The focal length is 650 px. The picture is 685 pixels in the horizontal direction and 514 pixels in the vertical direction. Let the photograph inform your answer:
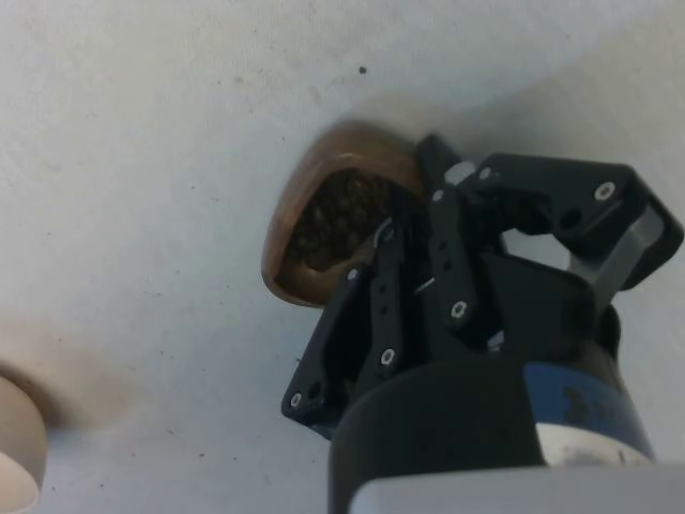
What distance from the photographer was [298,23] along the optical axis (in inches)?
8.95

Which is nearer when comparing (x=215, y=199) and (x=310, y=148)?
(x=310, y=148)

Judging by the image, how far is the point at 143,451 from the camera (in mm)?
462

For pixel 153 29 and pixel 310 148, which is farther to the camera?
pixel 310 148

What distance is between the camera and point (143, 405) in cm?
41.8

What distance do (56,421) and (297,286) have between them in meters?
0.25

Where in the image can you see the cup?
[322,177]

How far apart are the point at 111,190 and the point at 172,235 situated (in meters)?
0.03

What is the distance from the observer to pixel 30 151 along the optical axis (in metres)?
0.28

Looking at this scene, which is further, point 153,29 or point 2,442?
point 2,442

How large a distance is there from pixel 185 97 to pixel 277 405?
0.704ft

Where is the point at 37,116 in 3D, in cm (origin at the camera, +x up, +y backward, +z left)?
(6.2, -26.6, 12.4)

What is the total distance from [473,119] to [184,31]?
11.0cm

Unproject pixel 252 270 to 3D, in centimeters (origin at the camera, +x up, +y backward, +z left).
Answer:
(-0.1, -31.9, 4.5)

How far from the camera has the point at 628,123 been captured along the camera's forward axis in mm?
243

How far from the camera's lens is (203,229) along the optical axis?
11.92 inches

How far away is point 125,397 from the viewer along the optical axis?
1.357ft

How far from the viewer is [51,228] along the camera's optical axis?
1.022 ft
